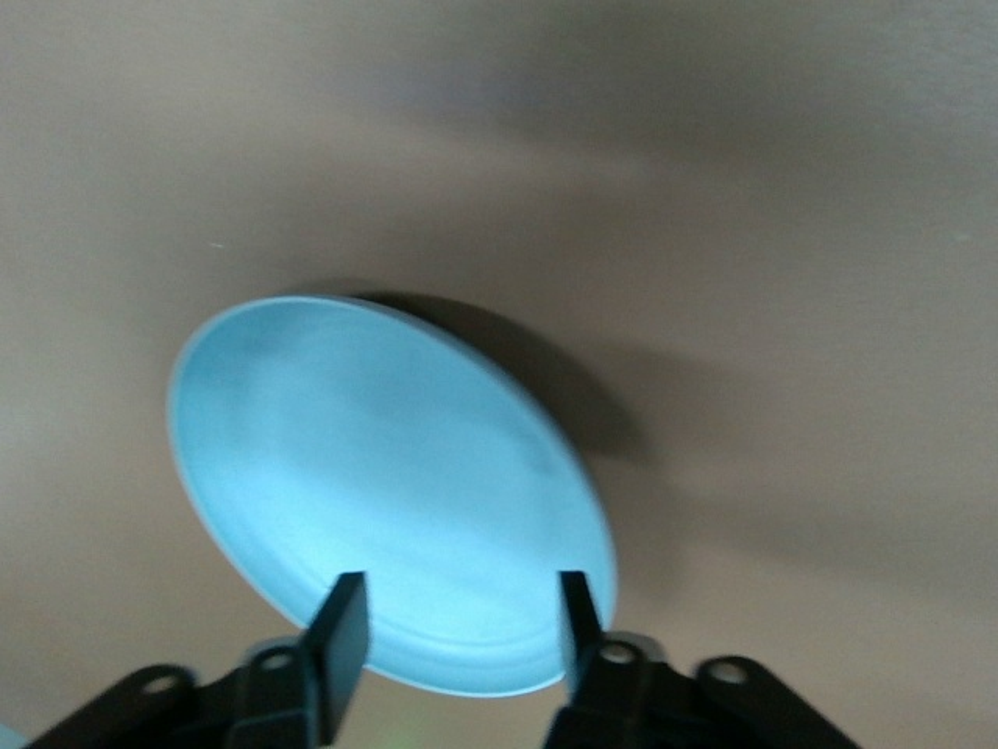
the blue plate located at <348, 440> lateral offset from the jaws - 5.5 cm to the left.
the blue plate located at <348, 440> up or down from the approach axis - Up.
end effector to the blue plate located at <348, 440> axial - 10.1 cm.
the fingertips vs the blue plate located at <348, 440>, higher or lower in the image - Lower.
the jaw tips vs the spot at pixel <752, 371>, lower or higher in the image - Lower.
